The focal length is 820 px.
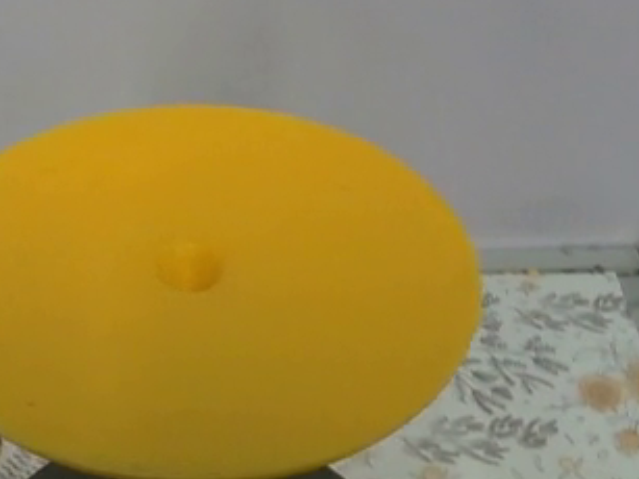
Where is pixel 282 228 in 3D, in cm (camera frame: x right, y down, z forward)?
(-0.5, -0.1, 11.0)

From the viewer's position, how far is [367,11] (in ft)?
1.663

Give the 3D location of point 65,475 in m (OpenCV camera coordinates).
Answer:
(-0.029, 0.027, 0.090)

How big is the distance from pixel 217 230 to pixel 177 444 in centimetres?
3.4

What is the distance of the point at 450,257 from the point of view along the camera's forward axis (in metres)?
0.108

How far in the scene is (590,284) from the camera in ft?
2.150

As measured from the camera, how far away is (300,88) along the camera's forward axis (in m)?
0.545

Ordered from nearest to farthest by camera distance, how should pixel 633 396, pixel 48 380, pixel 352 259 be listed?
pixel 48 380
pixel 352 259
pixel 633 396

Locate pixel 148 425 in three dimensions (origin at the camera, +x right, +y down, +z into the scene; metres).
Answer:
(-0.018, 0.020, 0.083)

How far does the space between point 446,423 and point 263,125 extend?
0.466 metres

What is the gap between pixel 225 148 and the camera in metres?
0.121

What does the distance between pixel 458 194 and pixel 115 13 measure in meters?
0.292

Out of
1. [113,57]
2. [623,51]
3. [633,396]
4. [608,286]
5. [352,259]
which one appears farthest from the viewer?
[608,286]

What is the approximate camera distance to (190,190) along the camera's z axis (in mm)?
113

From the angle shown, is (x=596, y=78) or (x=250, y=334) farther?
(x=596, y=78)

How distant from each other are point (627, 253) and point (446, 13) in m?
0.289

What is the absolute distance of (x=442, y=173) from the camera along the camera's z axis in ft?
2.033

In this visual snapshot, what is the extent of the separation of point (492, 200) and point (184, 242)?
562mm

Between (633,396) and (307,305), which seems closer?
(307,305)

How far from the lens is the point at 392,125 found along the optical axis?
1.897 ft

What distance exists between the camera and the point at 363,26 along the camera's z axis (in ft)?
1.687

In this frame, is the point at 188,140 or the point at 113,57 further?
the point at 113,57

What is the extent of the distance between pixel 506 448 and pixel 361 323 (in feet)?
1.598
